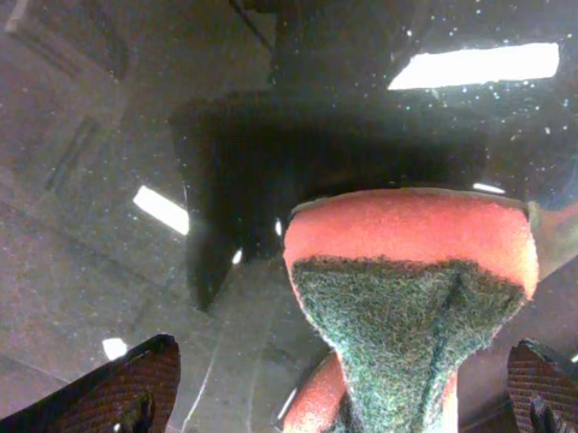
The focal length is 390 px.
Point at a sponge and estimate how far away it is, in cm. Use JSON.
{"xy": [412, 259], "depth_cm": 6.7}
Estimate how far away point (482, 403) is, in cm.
12.6
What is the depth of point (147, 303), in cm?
10.5
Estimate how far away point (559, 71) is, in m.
0.08
